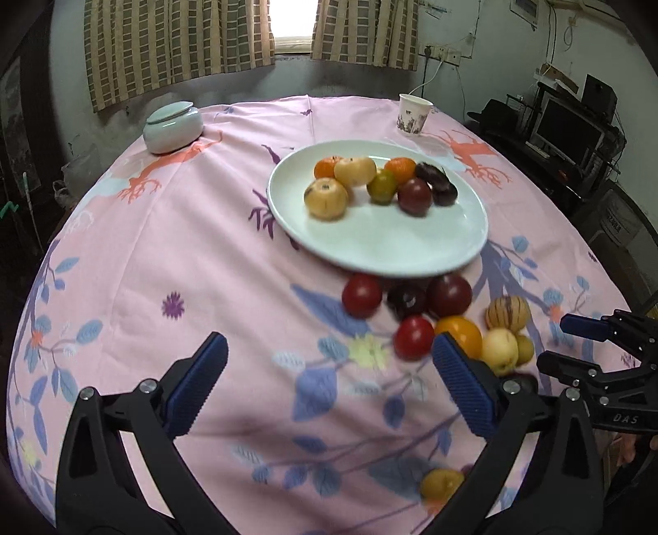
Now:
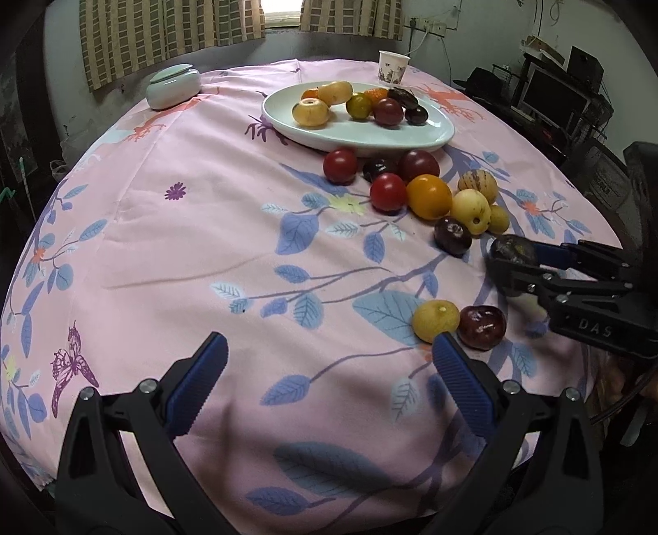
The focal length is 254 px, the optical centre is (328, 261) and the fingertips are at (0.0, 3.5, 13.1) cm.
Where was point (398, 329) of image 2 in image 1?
[409, 489]
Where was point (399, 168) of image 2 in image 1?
[428, 298]
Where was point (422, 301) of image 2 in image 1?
[433, 465]
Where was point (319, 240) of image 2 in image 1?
[338, 410]
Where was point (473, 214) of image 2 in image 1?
[502, 363]
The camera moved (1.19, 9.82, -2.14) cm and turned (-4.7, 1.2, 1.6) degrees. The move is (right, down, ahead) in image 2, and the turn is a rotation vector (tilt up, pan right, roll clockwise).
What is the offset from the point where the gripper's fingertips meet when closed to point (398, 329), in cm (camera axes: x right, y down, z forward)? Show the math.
Same point in image 1: (409, 489)
Lens distortion: too large to triangulate
Depth ≈ 14.2 cm
Right of the camera ≈ 4.1 cm
Down from the camera ≈ 4.1 cm
Offset = (right, down, depth) - fingertips = (4.1, 4.1, 14.2) - (0.0, 3.5, 13.1) = (4.1, 0.6, 1.1) cm
Between the fingers? maybe
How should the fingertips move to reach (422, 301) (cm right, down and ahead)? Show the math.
Same point in image 1: (433, 465)
Lens distortion: too large to triangulate
Depth ≈ 15.4 cm
Right of the camera ≈ 6.0 cm
Down from the camera ≈ 2.6 cm
Offset = (right, down, depth) - fingertips = (6.0, 2.6, 15.4) - (0.0, 3.5, 13.1) = (6.0, -0.9, 2.3) cm
Between the fingers? no
